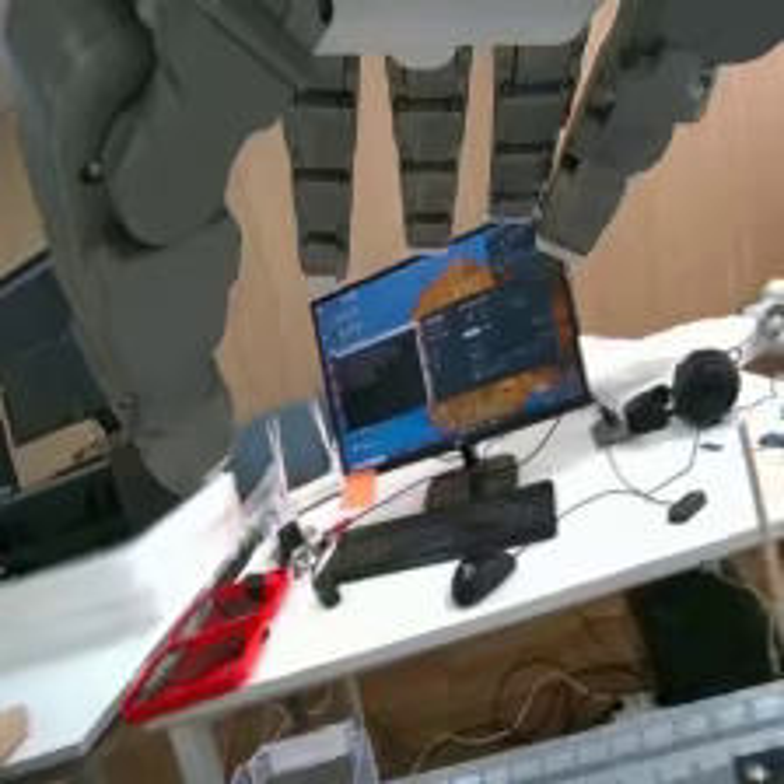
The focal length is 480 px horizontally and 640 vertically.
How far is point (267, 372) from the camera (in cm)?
281.8
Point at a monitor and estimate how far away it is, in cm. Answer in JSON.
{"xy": [467, 344], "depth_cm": 100.1}
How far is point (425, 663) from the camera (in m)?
1.90
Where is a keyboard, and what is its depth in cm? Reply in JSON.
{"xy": [523, 516], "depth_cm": 81.8}
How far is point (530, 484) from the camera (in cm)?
90.2
